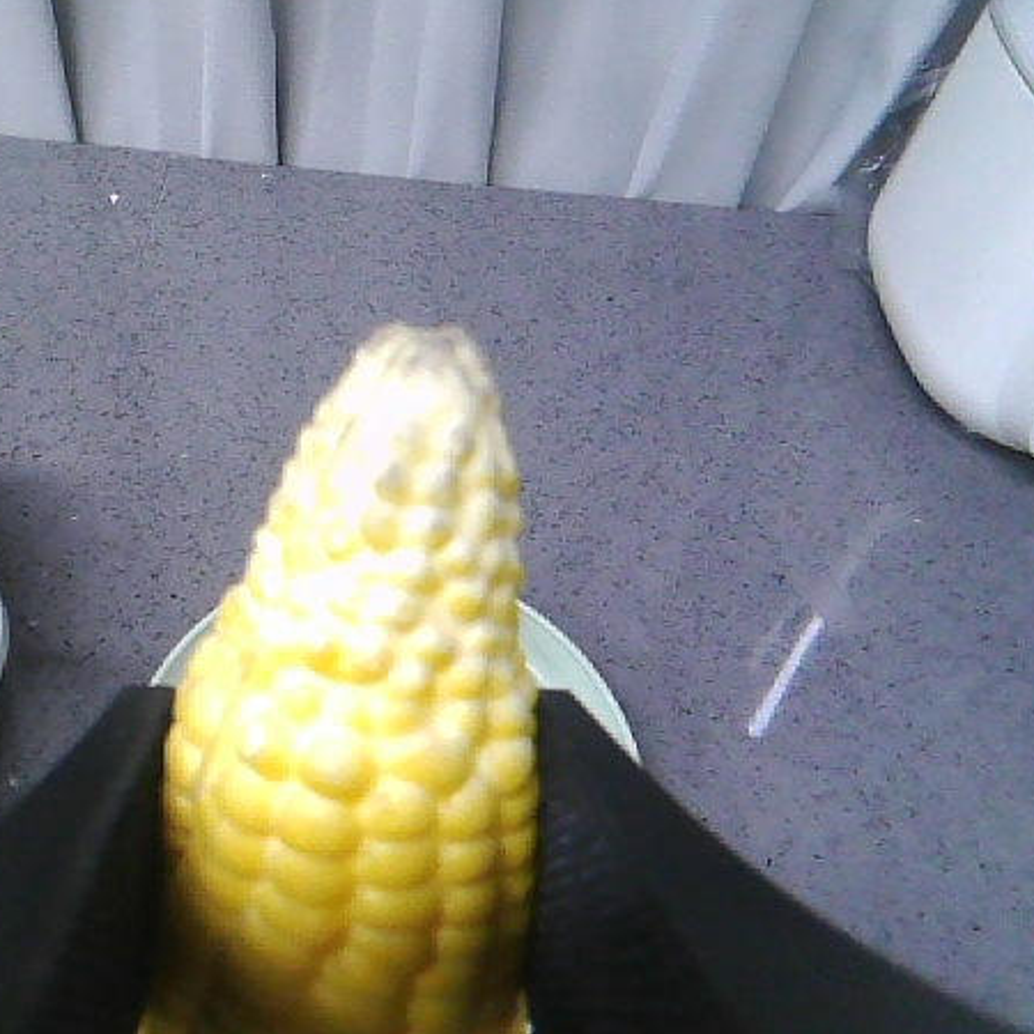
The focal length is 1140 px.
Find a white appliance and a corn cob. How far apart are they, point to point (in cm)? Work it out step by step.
White appliance: pixel (989, 214), depth: about 52.4 cm
Corn cob: pixel (361, 662), depth: about 10.0 cm
Offset across the image: about 32.0 cm
Depth offset = 52.4 - 10.0 = 42.4 cm
Total distance = sqrt(offset across the image^2 + depth offset^2) = sqrt(32.0^2 + 42.4^2) = 53.1 cm
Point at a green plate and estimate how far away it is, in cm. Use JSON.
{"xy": [566, 672], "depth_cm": 46.3}
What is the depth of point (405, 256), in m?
0.650
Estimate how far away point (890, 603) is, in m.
0.519
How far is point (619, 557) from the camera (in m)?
0.529
